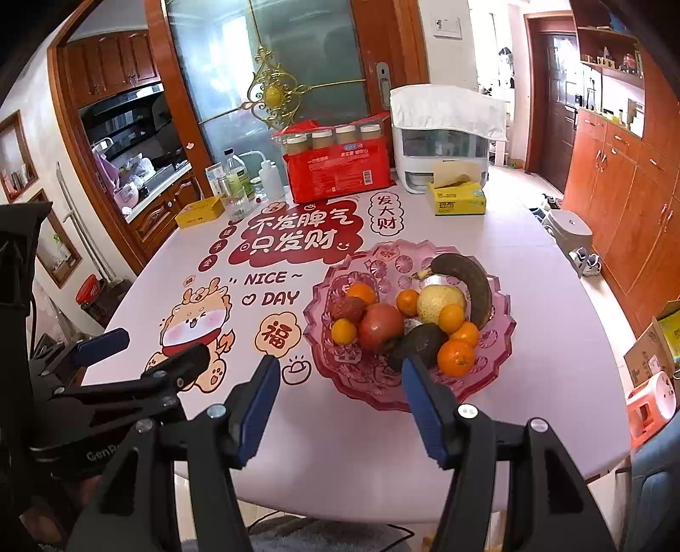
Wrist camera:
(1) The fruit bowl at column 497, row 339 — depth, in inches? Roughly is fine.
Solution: 11 in.
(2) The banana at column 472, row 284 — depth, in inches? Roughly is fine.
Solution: 13 in.
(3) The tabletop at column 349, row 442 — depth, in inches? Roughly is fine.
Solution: 11 in.
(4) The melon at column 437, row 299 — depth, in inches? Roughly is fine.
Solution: 12 in.
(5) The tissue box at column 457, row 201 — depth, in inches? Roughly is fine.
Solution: 21 in.
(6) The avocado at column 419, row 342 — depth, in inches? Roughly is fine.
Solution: 12 in.
